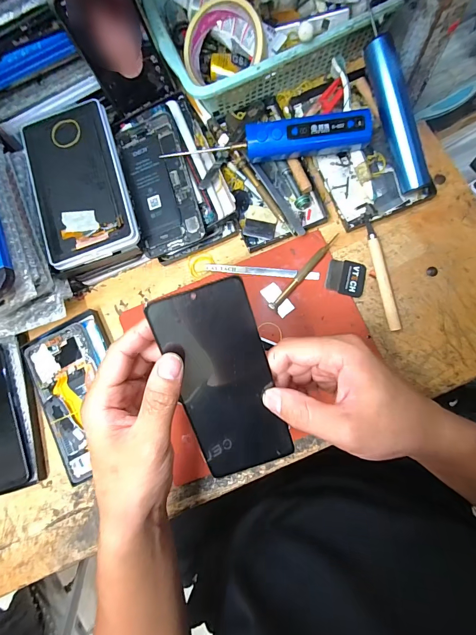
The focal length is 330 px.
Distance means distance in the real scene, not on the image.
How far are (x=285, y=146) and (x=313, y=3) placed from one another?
196 mm

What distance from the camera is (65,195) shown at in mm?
366

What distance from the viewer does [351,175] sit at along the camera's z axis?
38.3 cm

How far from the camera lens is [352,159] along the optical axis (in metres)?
0.38

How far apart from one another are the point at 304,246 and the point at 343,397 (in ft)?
0.66

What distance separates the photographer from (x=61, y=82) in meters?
0.36

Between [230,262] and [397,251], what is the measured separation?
0.19 m

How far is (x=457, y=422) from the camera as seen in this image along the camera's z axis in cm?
23.5

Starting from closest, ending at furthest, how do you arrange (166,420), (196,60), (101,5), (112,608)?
1. (166,420)
2. (112,608)
3. (101,5)
4. (196,60)

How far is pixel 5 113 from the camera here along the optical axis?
0.37 m

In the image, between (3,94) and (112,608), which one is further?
(3,94)

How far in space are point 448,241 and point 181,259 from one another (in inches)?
11.88

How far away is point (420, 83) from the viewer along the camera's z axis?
343mm

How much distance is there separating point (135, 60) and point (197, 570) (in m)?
0.64

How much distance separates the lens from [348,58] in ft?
1.30

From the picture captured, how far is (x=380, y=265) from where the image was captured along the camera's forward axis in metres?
0.35

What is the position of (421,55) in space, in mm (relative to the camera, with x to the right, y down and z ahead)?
(171, -245, 309)

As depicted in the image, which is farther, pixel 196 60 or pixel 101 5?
pixel 196 60

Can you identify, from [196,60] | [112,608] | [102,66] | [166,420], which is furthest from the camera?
[196,60]

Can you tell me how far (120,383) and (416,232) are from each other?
0.34 metres

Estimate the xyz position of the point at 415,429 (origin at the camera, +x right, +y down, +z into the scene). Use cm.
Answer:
(11.7, 7.4, 21.9)

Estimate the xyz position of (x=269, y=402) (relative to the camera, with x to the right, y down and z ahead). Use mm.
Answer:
(23, 63, 245)

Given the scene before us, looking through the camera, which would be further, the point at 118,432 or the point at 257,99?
the point at 257,99
